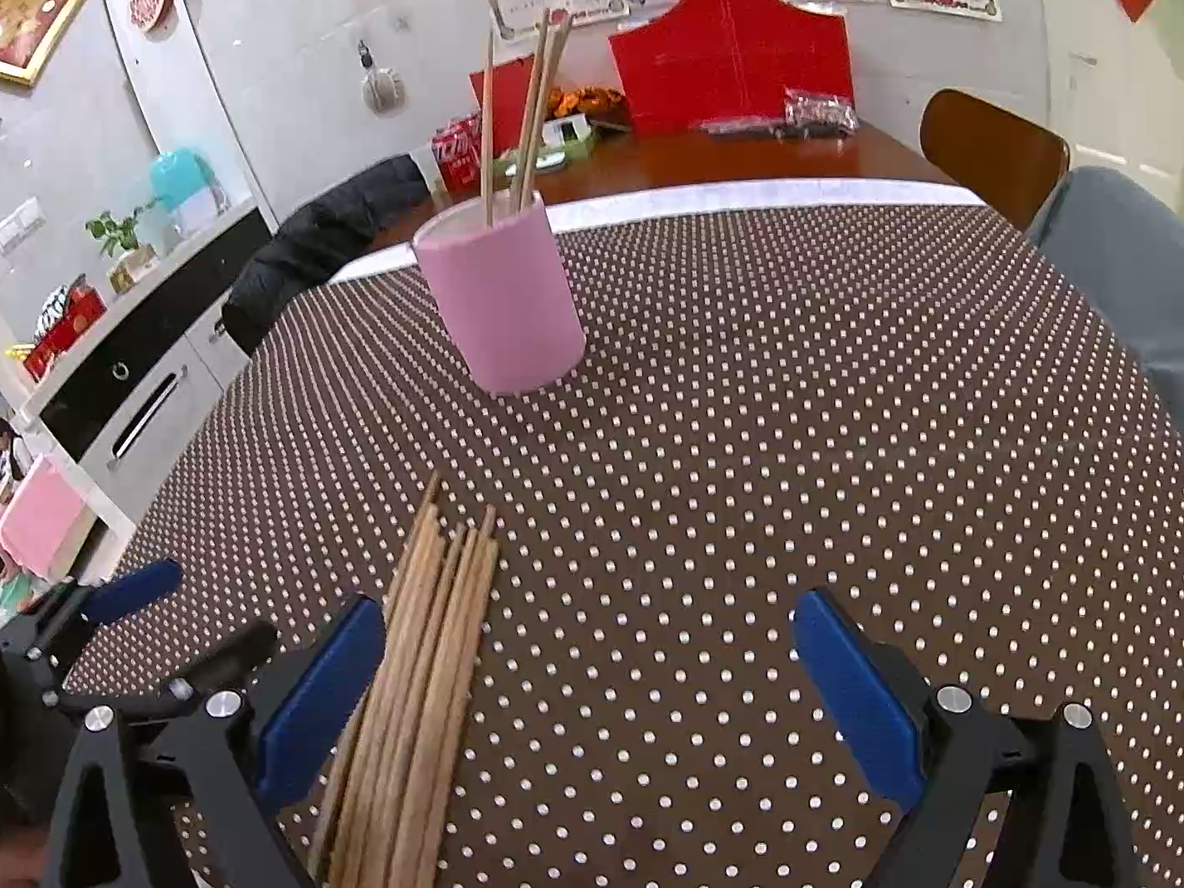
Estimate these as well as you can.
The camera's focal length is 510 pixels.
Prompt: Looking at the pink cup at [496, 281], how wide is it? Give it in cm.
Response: around 8.0 centimetres

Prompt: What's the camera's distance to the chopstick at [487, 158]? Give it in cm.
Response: around 28.5 centimetres

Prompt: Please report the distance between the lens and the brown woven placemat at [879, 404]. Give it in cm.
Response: around 24.1 centimetres

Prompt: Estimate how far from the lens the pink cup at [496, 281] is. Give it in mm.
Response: around 270 millimetres

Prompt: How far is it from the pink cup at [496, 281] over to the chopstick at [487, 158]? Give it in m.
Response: around 0.096 metres

